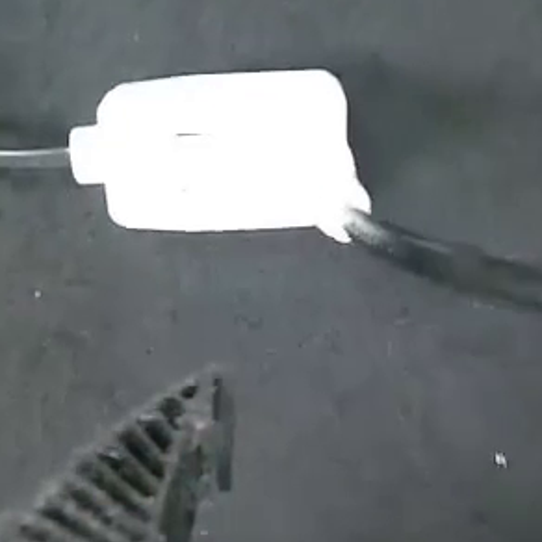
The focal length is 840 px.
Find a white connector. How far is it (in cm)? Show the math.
Pixel: (203, 153)
Opposite edges: (71, 156), (351, 156)
Span in pixels = 351 − 71 = 280 px
Physical span ≈ 5.9 cm
Depth = focal length × physical span ÷ span in pixels = 840 × 5.9 ÷ 280 = 17.7 cm
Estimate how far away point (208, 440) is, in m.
0.11
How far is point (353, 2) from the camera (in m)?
0.17
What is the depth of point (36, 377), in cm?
21.5
